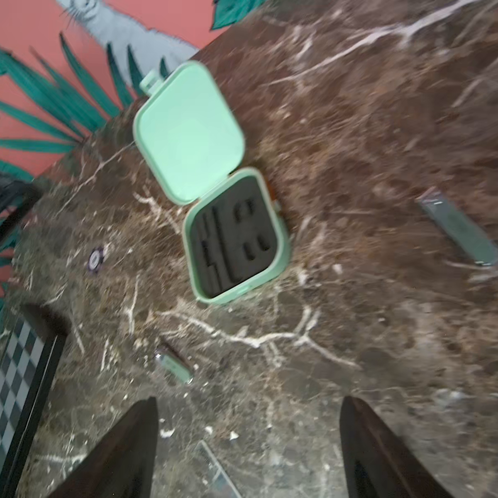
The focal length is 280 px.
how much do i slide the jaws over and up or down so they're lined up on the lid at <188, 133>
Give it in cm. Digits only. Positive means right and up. -6.0, 6.4
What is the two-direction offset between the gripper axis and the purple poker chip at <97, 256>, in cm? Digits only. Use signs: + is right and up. -23.5, -11.0
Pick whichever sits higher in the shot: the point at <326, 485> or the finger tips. The finger tips
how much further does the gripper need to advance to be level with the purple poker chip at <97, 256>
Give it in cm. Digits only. 32.9
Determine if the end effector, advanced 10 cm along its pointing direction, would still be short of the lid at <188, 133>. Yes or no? Yes
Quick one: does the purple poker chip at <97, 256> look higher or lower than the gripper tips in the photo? Higher
